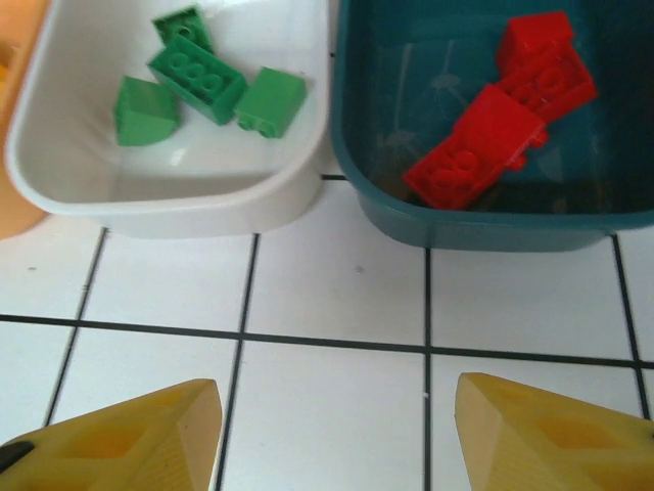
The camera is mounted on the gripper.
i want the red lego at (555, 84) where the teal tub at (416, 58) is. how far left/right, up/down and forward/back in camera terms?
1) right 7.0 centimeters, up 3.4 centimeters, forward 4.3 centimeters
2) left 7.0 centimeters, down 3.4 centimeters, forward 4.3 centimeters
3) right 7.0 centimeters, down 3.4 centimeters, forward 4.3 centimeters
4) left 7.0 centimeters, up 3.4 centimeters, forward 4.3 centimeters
4
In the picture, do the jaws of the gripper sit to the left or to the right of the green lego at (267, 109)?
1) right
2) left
1
